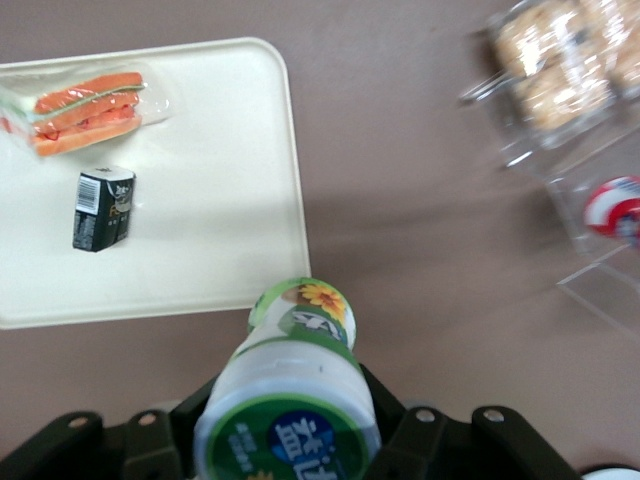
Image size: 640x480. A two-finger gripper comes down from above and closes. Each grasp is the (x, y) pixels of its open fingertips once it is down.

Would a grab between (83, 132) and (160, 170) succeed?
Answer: No

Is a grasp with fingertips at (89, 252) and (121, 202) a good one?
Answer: No

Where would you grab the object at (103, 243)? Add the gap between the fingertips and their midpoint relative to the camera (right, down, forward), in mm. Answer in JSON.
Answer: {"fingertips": [[74, 198], [140, 218]], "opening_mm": 65, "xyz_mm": [-210, -31, 371]}

